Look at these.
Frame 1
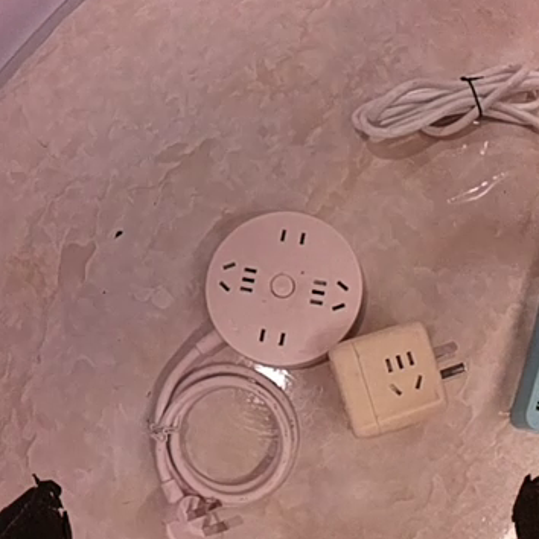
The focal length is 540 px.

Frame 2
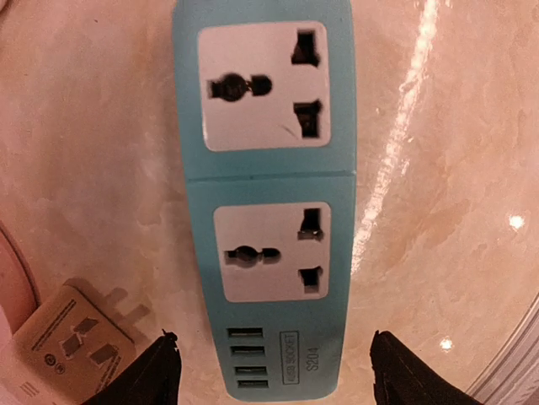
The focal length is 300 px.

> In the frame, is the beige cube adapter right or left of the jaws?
left
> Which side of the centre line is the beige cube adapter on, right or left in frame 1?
right
